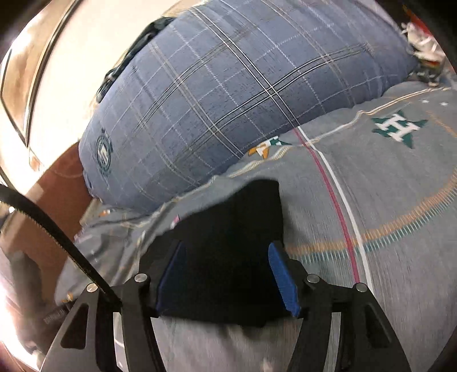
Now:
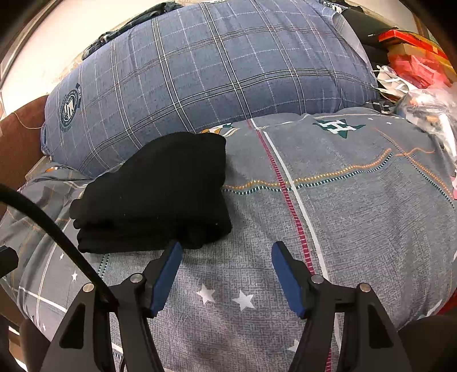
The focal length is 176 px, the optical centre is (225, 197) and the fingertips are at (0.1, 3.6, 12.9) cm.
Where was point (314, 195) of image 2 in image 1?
[384, 259]
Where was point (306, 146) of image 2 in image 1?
[371, 171]
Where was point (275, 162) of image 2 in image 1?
[339, 205]
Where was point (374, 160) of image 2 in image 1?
[446, 183]
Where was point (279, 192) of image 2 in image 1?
[345, 259]
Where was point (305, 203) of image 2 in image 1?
[373, 275]
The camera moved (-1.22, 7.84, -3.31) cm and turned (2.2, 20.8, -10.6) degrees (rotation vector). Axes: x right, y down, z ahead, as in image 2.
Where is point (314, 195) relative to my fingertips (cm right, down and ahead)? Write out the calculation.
In image 1: (384, 259)
Lens distortion: too large to triangulate
Depth ≈ 16.5 cm
Right of the camera ≈ 9.2 cm
Down from the camera ≈ -0.3 cm
Offset = (right, down, depth) − fingertips = (9.2, -0.3, 16.5) − (0.1, 3.6, 12.9) = (9.1, -3.9, 3.6) cm
Between the fingers? no
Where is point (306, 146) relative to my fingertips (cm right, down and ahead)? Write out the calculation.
In image 1: (371, 171)
Lens distortion: too large to triangulate
Depth ≈ 22.9 cm
Right of the camera ≈ 11.8 cm
Down from the camera ≈ -7.5 cm
Offset = (right, down, depth) − fingertips = (11.8, -7.5, 22.9) − (0.1, 3.6, 12.9) = (11.7, -11.1, 10.0) cm
Between the fingers? no
